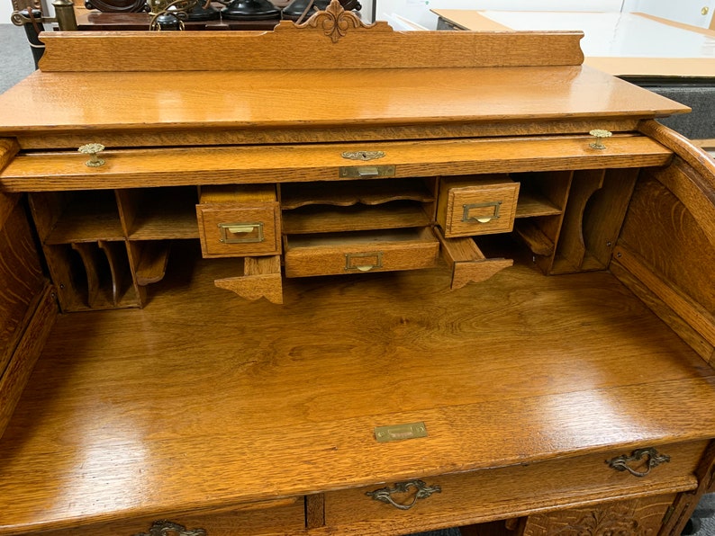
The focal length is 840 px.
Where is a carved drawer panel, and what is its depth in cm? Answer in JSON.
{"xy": [511, 490], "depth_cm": 131.3}
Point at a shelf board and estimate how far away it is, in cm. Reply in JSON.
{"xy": [353, 193], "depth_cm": 137.3}
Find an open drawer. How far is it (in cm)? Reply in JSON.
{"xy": [360, 251], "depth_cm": 135.1}
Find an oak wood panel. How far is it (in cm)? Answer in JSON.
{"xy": [320, 133], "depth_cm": 127.8}
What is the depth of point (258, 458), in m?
1.202
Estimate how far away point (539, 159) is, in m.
1.285
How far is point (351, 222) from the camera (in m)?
1.385
